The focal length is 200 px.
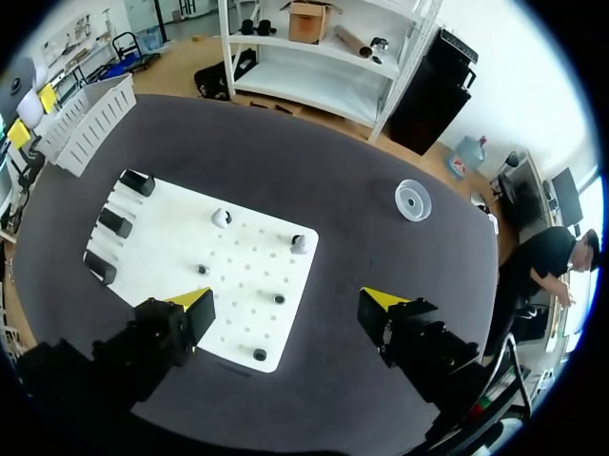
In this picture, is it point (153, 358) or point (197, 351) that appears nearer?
point (153, 358)

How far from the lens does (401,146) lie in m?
1.335

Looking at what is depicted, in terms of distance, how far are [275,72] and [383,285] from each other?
1709 mm

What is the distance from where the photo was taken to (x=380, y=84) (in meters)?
1.266

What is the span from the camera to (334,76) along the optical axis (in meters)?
1.352

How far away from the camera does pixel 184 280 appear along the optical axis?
0.182 m

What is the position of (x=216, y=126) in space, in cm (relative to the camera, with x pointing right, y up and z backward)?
(-11.6, 14.5, -26.8)

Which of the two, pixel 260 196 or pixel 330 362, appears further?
pixel 260 196

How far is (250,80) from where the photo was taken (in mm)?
1244

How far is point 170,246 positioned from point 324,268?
17.1cm

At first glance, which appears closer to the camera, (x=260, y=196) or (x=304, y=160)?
(x=260, y=196)

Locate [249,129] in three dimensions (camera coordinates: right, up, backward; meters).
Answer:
(-0.063, 0.135, -0.270)

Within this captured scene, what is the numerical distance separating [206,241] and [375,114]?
57.05 inches

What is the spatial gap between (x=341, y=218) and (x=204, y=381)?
0.804 ft

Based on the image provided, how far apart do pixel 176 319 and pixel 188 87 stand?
2.137 m

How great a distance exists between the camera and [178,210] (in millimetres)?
208

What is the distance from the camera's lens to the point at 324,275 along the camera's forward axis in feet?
0.674

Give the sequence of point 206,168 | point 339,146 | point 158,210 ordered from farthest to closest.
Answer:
point 339,146 → point 206,168 → point 158,210

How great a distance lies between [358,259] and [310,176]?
117mm

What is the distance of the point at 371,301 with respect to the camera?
0.089 meters

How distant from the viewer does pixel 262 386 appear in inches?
6.09

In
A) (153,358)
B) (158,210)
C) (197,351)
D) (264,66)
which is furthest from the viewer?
(264,66)

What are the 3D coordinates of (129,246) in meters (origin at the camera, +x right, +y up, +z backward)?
(-0.198, -0.031, -0.185)
